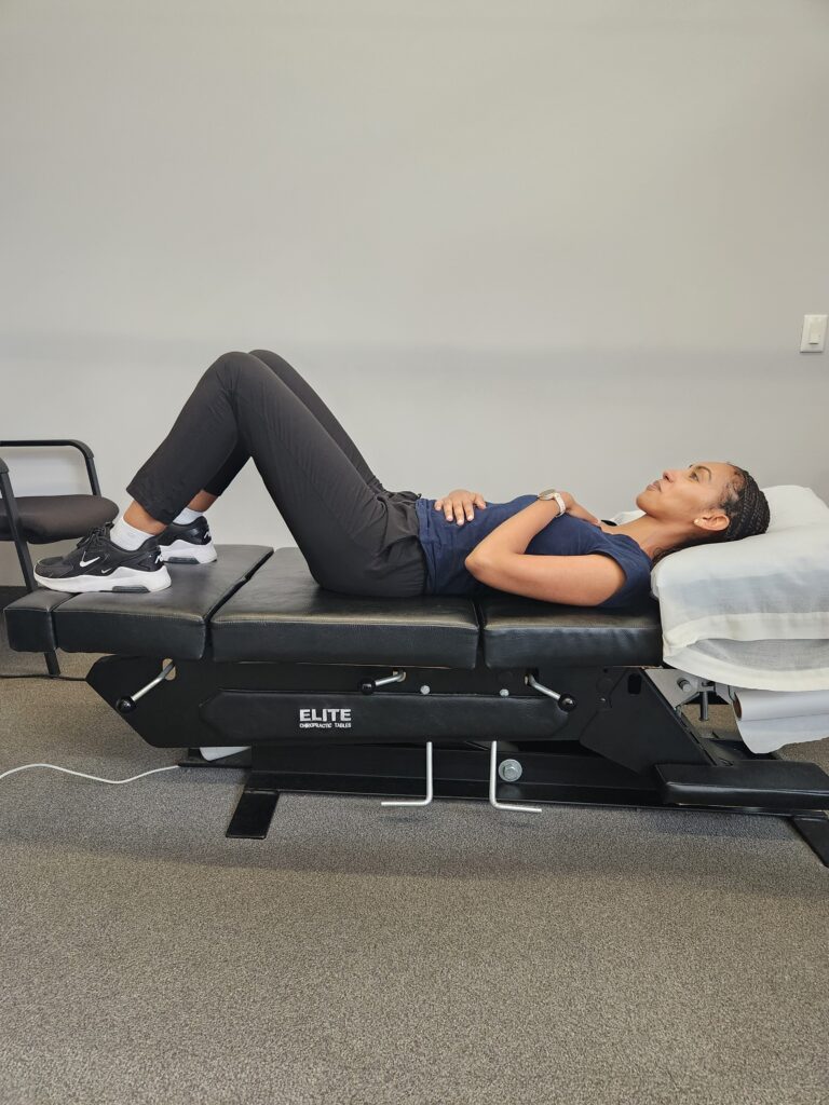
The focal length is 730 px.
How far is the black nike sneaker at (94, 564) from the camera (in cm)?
150.5
